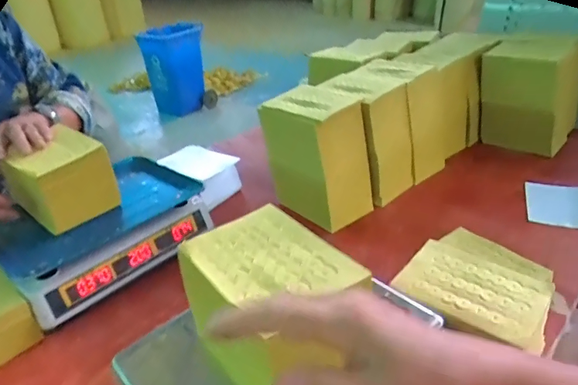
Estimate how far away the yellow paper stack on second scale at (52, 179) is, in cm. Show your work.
Opposite edges: (11, 198), (107, 151)
Actual size ≈ 17.8 cm
Size in the image = √((107 - 11)² + (198 - 151)²) = 107 px
Focal length ≈ 430 px
Depth = focal length × actual size / size in the image = 430 × 17.8 / 107 = 71.5 cm
